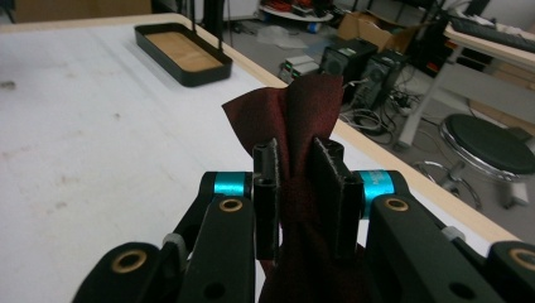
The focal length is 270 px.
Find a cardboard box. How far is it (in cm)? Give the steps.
Pixel: (362, 25)
Edge pixels: (340, 25), (411, 39)
Size in pixels = √((411 − 340)² + (39 − 25)²) = 72 px
Actual size ≈ 64.9 cm
Distance from the camera = focal length × actual size / size in pixels = 270 × 64.9 / 72 = 243.4 cm
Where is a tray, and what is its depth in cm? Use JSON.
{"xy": [196, 62], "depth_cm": 48.9}
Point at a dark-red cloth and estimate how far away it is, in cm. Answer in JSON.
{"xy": [290, 114], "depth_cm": 12.7}
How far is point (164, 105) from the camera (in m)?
0.40
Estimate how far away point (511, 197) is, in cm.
147.2
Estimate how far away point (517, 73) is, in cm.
172.5
